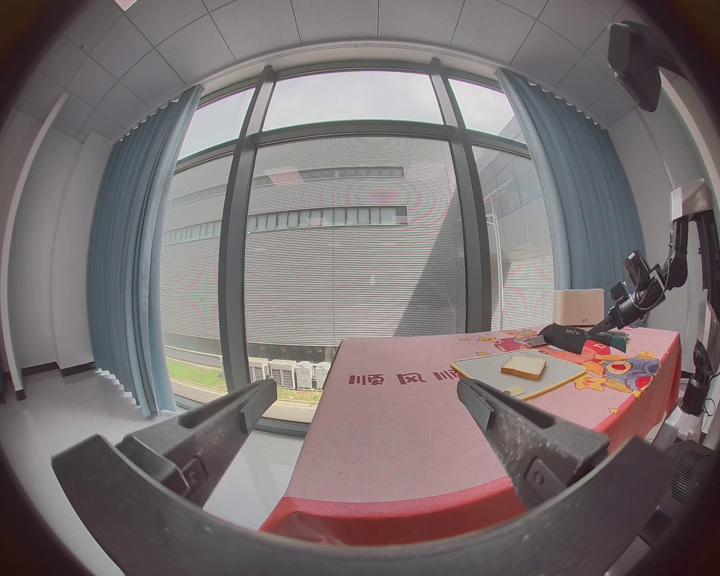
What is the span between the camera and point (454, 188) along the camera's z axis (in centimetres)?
106.5

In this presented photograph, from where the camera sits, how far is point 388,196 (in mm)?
1068

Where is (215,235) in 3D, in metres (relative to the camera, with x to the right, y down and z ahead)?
(-0.904, -0.335, 1.036)

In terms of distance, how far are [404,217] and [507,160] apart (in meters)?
0.949

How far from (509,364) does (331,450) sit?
1.202ft

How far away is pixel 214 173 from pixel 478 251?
174.2 cm

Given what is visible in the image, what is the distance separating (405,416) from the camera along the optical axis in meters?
0.247

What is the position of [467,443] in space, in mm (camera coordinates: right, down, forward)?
(124, 180, 173)

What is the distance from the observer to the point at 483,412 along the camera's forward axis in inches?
2.69

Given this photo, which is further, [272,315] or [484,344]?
[272,315]

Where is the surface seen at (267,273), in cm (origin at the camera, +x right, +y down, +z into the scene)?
(-53.1, -8.6, 107.1)

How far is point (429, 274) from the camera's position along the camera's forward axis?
1.061 meters

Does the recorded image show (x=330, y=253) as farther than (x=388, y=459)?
Yes

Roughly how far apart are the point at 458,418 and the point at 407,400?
0.288ft

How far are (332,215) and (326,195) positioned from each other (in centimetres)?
13.5

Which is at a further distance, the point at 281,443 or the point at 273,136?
the point at 273,136

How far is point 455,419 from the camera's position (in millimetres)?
224

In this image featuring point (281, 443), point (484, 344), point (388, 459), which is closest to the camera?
point (388, 459)

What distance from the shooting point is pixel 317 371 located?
1064 millimetres

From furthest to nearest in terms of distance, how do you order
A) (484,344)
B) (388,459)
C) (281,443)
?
(281,443)
(484,344)
(388,459)

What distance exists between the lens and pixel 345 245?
1067mm

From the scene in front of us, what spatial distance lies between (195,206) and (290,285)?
3.000 ft

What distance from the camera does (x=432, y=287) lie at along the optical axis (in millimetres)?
1061
